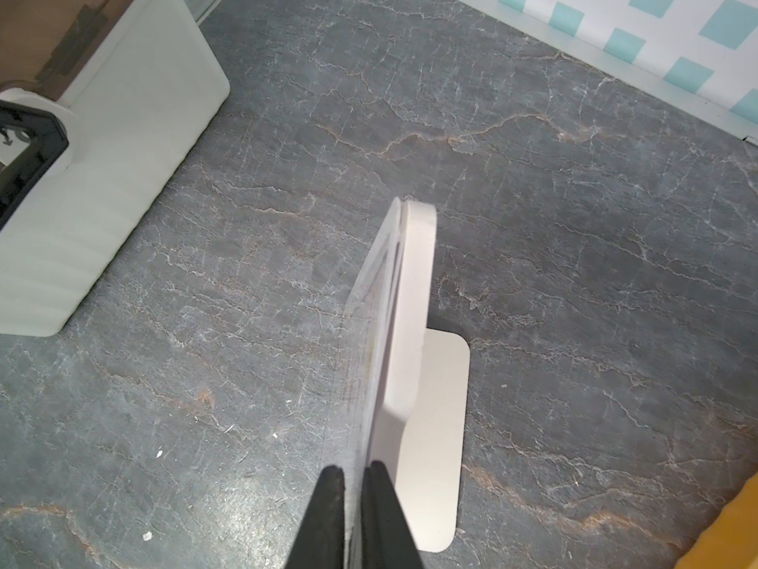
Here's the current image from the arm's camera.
Need depth of the white menu holder at (385, 395) from the camera. Answer in cm. No need to be exact. Format: JSON Answer: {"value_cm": 9}
What translation, sideways and vertical only, points the jaws at the white menu holder at (385, 395) in cm? No need to be exact. Format: JSON Count right and up as positive. Answer: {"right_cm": 1, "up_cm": 3}
